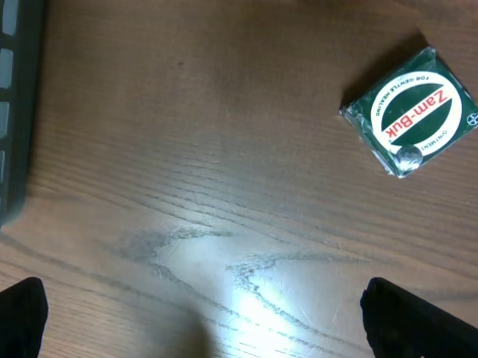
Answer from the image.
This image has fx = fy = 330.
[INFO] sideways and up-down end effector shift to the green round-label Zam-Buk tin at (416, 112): 14.3 cm right, 1.9 cm up.
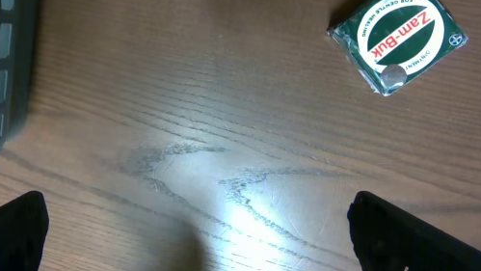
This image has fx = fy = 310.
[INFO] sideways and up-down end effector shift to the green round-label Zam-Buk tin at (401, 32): 14.3 cm right, 2.0 cm up.
